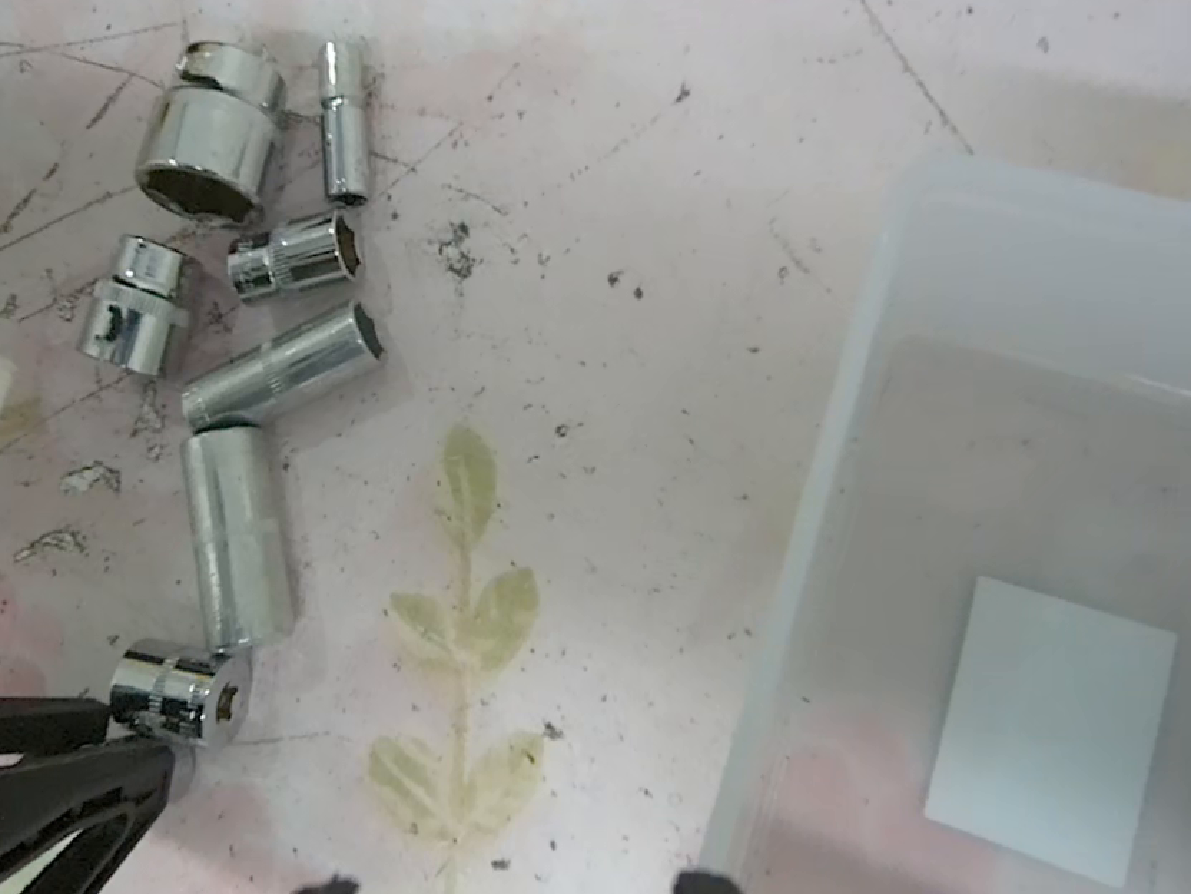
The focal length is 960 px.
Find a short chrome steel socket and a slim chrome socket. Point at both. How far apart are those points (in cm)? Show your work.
Short chrome steel socket: pixel (301, 257), depth ≈ 22.6 cm
Slim chrome socket: pixel (319, 353), depth ≈ 22.2 cm
Difference in the image plane ≈ 2.2 cm
Depth difference = 22.6 − 22.2 = 0.4 cm
Straight-line distance = √(difference in the image plane² + depth difference²) = √(2.2² + 0.4²) = 2.2 cm
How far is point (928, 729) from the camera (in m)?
0.191
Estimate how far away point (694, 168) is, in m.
0.221
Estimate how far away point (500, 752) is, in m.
0.214
